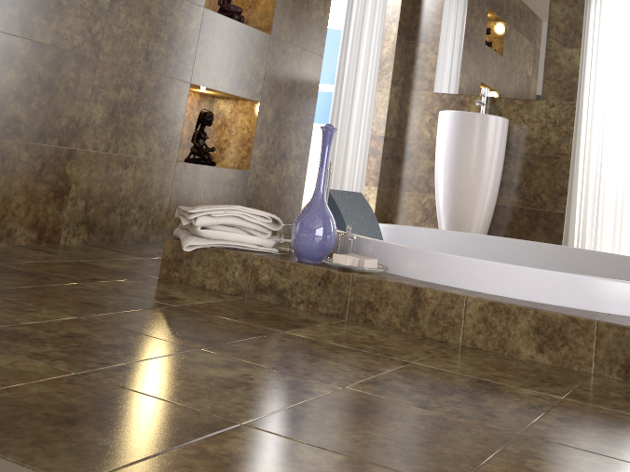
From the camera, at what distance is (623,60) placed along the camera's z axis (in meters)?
4.99

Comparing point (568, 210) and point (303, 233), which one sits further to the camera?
point (568, 210)

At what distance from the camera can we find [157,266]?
9.68 feet

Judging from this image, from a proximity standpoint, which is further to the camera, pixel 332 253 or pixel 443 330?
pixel 332 253

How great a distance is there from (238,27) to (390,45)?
191 centimetres

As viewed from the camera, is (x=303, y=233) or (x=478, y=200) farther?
(x=478, y=200)

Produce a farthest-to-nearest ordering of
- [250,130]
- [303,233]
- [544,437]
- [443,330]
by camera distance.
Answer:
[250,130]
[303,233]
[443,330]
[544,437]

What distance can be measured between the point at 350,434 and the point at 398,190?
4.49 meters

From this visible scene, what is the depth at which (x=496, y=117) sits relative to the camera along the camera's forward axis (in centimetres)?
506

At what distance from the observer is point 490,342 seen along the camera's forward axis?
7.11 feet

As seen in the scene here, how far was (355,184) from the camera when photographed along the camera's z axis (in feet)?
17.1

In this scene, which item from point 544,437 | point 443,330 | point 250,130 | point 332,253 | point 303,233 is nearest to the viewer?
point 544,437

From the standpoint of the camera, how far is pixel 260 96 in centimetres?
418

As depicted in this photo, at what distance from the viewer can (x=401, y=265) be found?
8.08ft

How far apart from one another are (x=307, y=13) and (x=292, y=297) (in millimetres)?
2433

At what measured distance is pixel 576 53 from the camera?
5130mm

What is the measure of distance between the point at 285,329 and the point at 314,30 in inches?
110

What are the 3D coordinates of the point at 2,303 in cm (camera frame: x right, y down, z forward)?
(-71, 14, 199)

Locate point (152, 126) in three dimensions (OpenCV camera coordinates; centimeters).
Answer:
(-70, -46, 352)

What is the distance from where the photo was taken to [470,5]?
18.0 ft

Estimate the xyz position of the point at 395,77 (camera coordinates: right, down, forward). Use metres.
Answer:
(0.56, -1.08, 5.61)

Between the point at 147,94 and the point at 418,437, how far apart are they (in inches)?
95.5

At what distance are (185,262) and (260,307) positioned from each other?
0.37m
